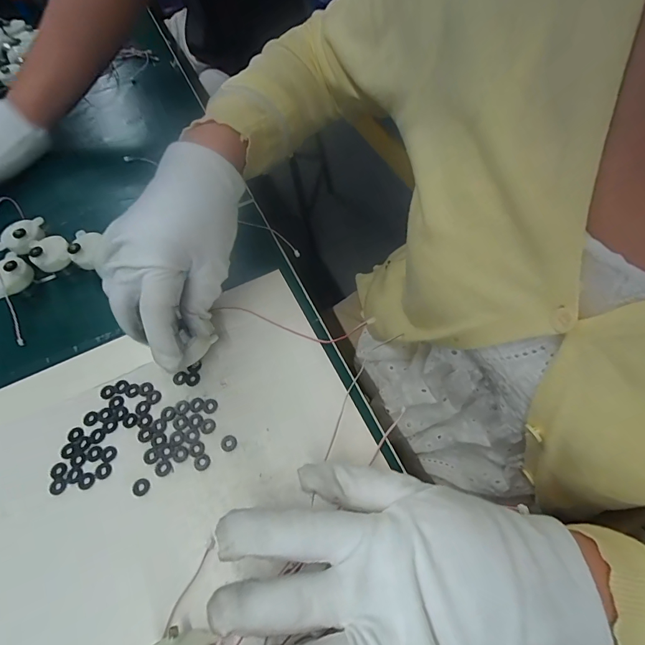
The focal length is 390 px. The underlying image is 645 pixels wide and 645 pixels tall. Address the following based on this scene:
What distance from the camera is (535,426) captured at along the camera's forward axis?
23.9cm

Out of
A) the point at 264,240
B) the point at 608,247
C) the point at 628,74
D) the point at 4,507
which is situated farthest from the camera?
the point at 264,240

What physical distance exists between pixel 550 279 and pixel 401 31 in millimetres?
196

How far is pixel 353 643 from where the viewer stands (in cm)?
16.4

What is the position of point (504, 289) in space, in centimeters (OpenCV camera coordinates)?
(10.5, -1.9, 22.2)

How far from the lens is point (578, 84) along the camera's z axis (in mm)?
174

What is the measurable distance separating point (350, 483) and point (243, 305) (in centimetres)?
16.8

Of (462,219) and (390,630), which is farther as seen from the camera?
(462,219)

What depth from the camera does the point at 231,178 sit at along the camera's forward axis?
0.273 m

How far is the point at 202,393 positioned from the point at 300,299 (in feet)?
0.352

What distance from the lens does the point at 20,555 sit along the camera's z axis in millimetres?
237

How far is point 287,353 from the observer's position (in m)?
0.294

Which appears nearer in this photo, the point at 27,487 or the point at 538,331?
the point at 538,331

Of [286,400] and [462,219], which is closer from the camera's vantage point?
[462,219]

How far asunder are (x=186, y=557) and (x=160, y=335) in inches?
5.34

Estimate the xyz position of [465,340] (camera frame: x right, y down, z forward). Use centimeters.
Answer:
(9.6, 1.2, 25.9)

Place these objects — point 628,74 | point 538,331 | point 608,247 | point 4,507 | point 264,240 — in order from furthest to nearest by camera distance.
point 264,240, point 4,507, point 538,331, point 608,247, point 628,74

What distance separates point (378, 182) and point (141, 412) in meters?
1.308

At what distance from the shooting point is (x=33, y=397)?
29.1 centimetres

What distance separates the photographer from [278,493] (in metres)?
0.244

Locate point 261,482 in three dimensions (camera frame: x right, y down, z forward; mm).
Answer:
(-40, 103, 249)

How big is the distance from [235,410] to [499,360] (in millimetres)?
180

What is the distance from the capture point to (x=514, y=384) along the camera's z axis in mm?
242
